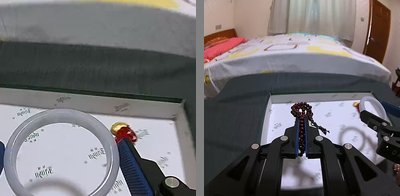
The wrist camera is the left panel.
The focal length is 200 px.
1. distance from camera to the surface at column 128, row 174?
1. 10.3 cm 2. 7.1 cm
1
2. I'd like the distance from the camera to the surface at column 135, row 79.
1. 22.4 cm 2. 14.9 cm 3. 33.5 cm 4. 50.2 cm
3
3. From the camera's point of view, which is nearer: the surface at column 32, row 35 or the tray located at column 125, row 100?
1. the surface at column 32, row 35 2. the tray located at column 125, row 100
2
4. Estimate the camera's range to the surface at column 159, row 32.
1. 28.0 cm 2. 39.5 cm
2
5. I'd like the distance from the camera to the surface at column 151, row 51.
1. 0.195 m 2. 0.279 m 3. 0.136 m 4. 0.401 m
4
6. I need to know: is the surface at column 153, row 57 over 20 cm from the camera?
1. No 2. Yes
2
